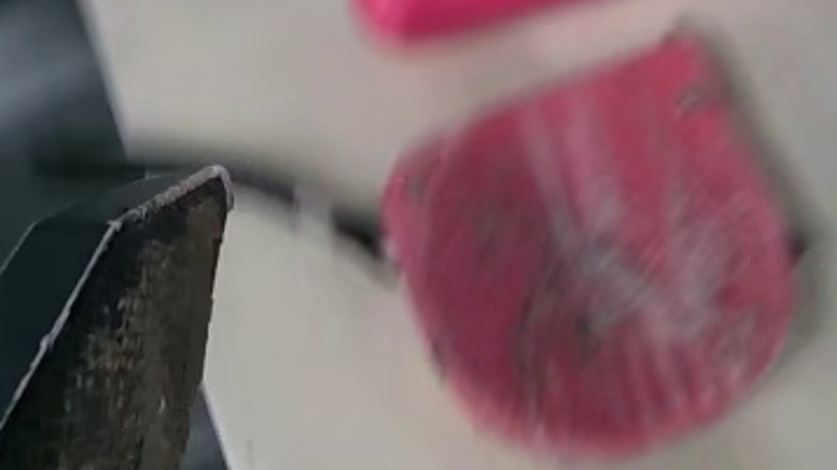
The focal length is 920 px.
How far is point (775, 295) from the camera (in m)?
0.125
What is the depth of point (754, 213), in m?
0.131
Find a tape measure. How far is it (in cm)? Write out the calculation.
Location: (606, 244)
Edges: (423, 339), (775, 192)
Size in the image = √((775 - 423)² + (339 - 192)²) = 381 px
Actual size ≈ 5.5 cm
Distance from the camera = focal length × actual size / size in the image = 920 × 5.5 / 381 = 13.3 cm
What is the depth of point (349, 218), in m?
0.154
